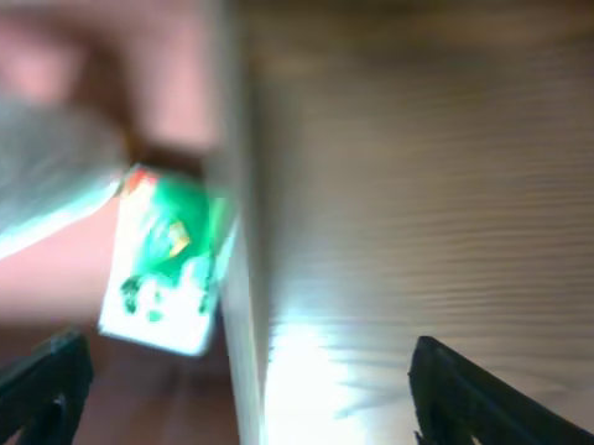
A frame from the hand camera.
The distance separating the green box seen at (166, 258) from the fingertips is 5.0 inches.
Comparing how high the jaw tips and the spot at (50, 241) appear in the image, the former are lower.
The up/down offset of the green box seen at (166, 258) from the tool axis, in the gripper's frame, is 1.4 inches down.
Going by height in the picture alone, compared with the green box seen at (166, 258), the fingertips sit lower.
